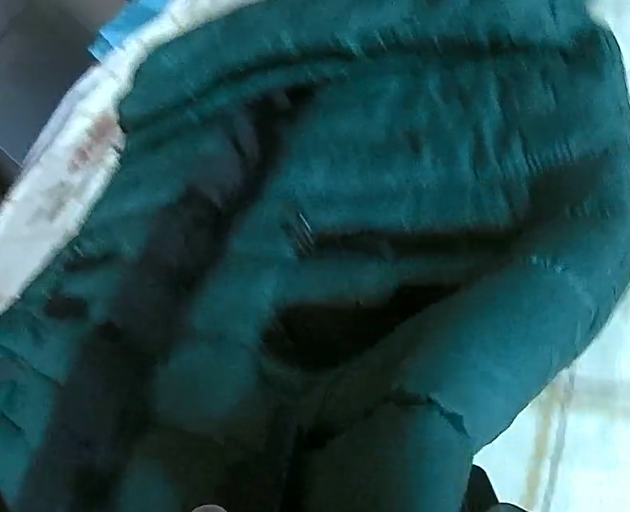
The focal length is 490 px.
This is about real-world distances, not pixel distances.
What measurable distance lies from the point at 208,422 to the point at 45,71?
1.97m

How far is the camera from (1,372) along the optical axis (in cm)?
29.6

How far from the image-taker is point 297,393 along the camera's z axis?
17.8 centimetres

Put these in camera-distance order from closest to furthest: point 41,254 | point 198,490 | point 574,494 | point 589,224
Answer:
point 574,494 < point 589,224 < point 198,490 < point 41,254

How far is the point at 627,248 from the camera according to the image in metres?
0.14

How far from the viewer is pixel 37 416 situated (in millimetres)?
247

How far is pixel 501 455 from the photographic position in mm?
147

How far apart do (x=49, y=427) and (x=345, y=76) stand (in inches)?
10.86

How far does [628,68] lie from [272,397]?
0.26m

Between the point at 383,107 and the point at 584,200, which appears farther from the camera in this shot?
the point at 383,107

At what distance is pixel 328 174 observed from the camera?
0.820 ft

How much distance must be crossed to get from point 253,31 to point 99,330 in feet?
0.74

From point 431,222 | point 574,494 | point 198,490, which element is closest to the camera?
point 574,494

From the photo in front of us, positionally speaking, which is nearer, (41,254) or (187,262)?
(187,262)

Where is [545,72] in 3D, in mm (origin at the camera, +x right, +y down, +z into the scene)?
(115, -96, 219)

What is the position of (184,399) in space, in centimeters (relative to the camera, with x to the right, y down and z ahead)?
(-5.6, 6.0, 19.9)

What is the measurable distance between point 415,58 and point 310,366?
0.20 meters

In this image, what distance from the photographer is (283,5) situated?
1.056 feet

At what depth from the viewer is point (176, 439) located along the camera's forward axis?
0.19 m

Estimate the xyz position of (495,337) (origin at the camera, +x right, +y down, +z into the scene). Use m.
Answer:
(0.044, 0.020, 0.113)

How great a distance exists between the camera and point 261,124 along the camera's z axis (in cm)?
32.3

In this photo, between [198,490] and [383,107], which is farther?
[383,107]

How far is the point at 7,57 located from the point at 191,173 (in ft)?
5.79
